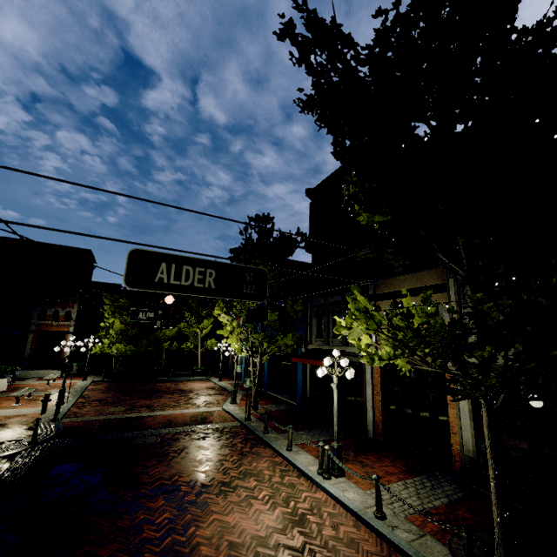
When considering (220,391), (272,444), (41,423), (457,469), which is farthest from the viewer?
(220,391)

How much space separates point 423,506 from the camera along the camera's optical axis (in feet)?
22.8

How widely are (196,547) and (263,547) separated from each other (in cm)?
133

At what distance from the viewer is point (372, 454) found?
1016cm

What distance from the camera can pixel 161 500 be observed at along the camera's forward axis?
7.03m

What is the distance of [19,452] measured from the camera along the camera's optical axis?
943cm

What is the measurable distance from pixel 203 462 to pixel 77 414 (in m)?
9.10

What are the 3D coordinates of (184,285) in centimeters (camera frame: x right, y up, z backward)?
(-113, -8, -334)

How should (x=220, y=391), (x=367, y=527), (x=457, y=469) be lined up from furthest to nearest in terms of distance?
(x=220, y=391)
(x=457, y=469)
(x=367, y=527)

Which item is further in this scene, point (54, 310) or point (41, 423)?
point (54, 310)

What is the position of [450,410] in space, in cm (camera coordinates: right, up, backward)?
(581, -446, -941)

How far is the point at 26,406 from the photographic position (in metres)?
14.7

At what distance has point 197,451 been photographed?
33.3 ft

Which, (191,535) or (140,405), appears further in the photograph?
(140,405)

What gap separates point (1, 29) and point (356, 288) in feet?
427

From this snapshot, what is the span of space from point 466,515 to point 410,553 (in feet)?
7.95

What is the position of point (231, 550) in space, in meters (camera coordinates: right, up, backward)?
(-0.93, -5.35, -5.48)

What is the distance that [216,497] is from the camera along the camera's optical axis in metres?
7.28

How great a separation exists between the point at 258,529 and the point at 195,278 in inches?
242

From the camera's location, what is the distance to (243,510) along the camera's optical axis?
677 centimetres

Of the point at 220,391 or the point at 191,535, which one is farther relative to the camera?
the point at 220,391

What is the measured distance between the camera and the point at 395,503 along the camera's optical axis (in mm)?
7055

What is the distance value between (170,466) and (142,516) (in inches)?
103
